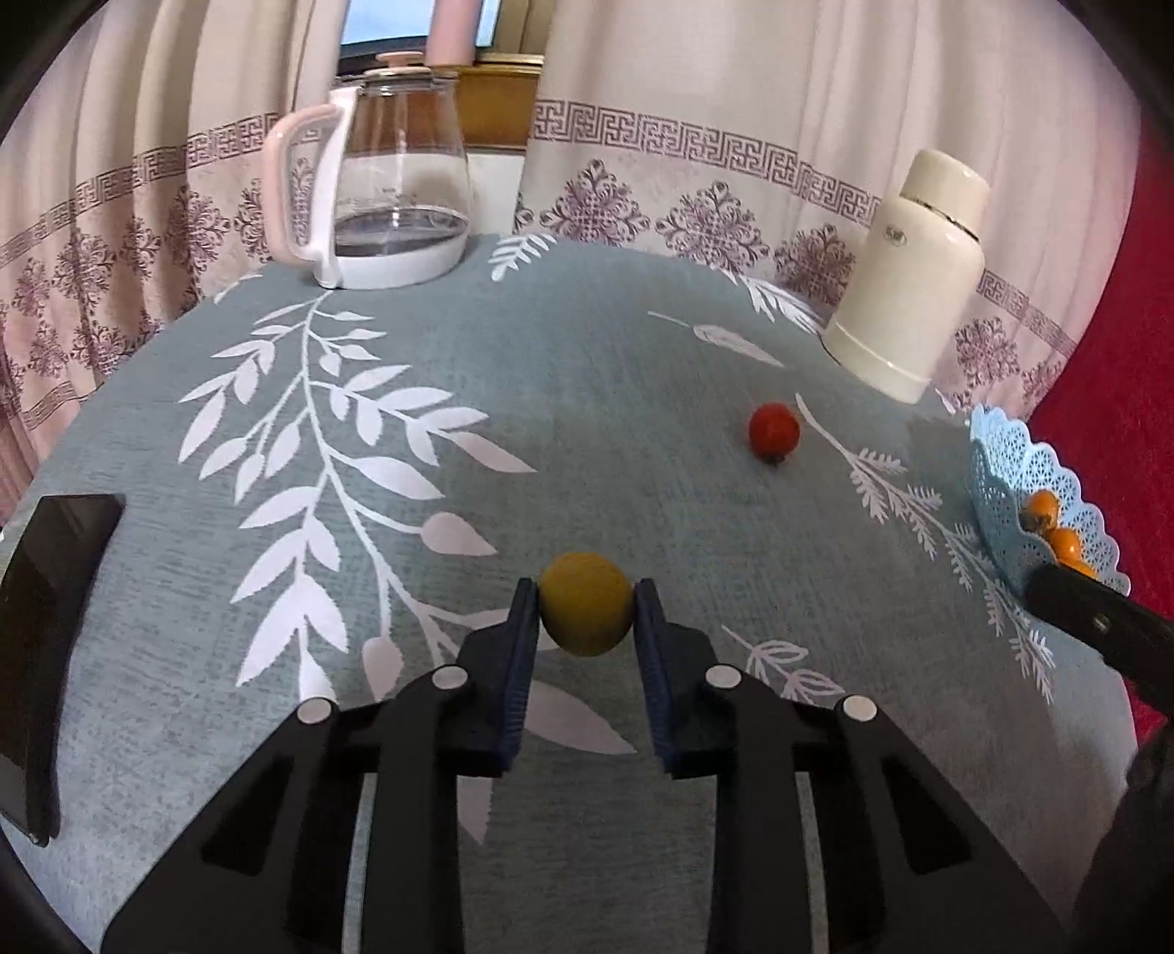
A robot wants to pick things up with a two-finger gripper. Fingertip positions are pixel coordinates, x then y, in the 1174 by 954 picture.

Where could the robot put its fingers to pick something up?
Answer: [[731, 414], [809, 466]]

